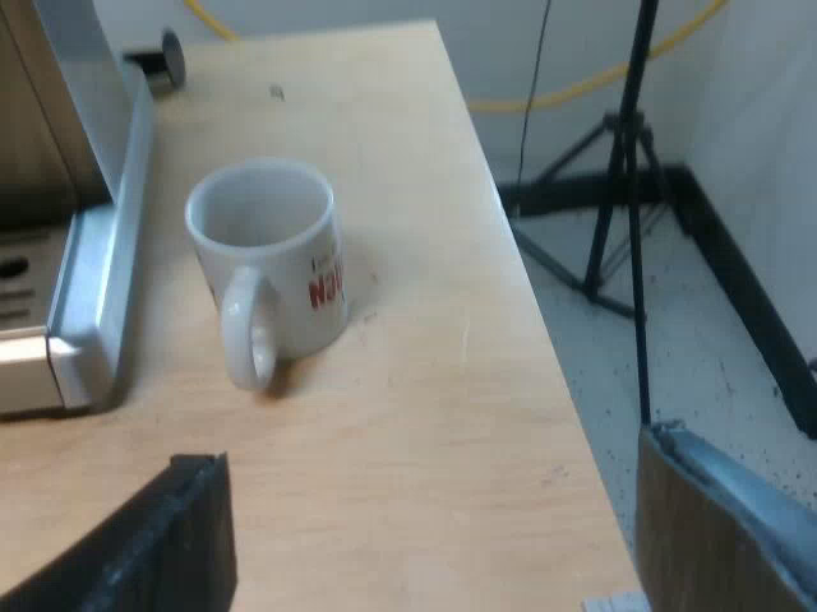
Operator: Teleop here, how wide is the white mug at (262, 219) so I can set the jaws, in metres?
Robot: 0.08
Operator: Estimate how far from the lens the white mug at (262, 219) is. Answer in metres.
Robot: 0.48
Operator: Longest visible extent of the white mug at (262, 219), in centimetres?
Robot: 12
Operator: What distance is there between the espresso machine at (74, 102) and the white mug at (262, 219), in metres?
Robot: 0.12
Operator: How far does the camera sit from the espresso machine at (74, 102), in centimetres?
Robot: 46
